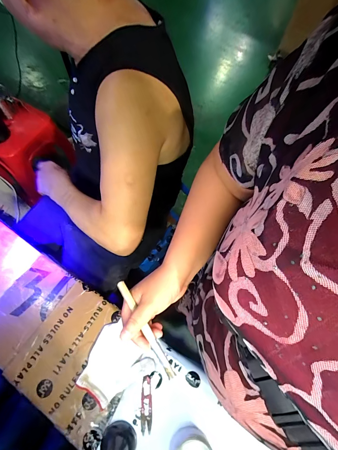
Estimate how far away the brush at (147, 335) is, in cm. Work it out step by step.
Edge pixels: (118, 282), (173, 378)
Real size parallel to the image plane ≈ 15.2 cm
Apparent size = √((173 − 118)² + (378 − 282)²) = 111 px
Focal length ≈ 240 px
Distance = focal length × real size / apparent size = 240 × 15.2 / 111 = 32.9 cm
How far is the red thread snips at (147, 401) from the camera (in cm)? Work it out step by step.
Edge pixels: (147, 374), (147, 434)
Real size parallel to the image plane ≈ 12.5 cm
Apparent size = 434 − 374 = 60 px
Distance = focal length × real size / apparent size = 240 × 12.5 / 60 = 50.0 cm
